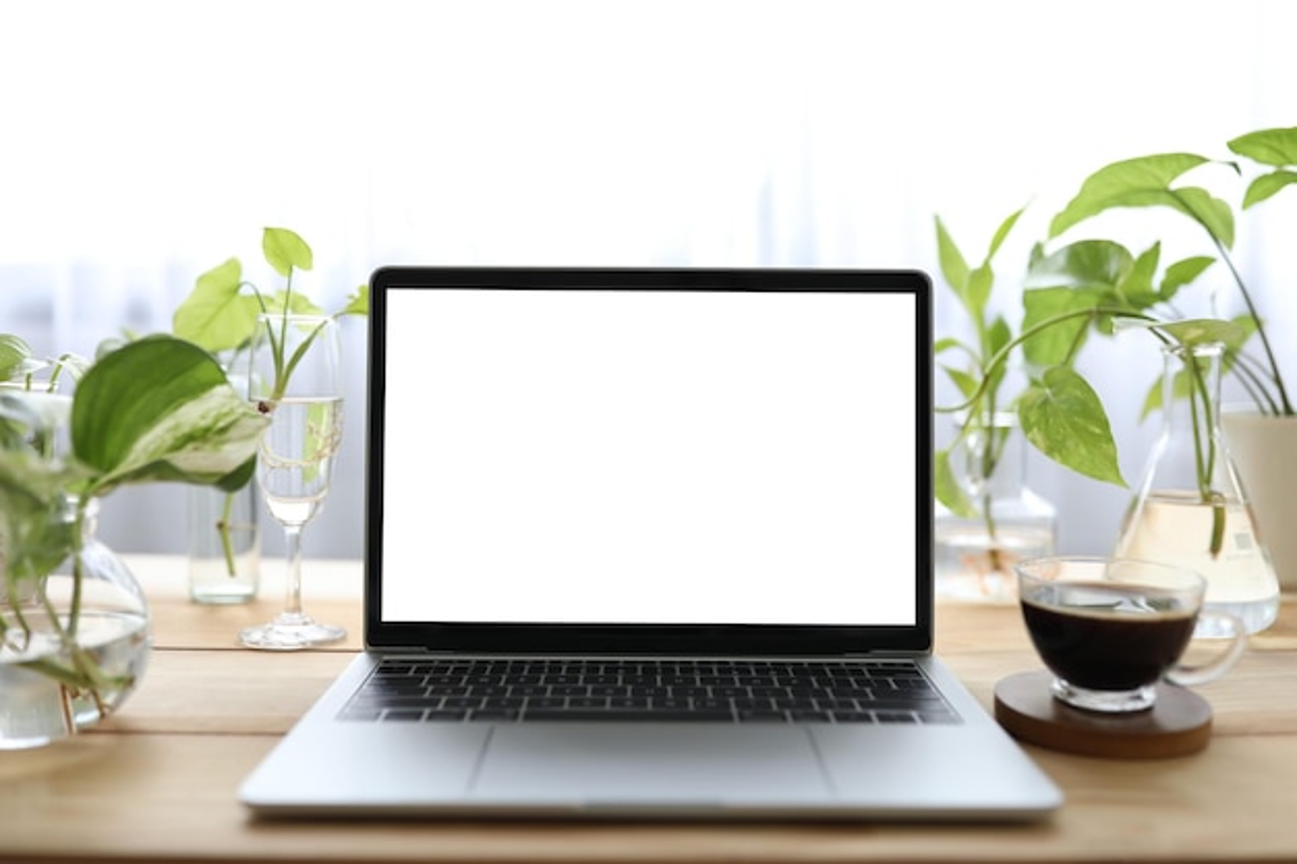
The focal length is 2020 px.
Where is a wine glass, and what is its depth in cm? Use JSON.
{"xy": [297, 452], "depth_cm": 110.0}
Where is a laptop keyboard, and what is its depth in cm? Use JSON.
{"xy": [645, 690], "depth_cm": 97.3}
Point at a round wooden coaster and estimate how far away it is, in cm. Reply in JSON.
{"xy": [1097, 728], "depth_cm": 91.6}
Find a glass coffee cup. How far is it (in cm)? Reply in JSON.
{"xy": [1119, 628], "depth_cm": 91.5}
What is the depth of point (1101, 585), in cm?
99.1
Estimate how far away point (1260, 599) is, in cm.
111.4
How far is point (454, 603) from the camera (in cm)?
104.2
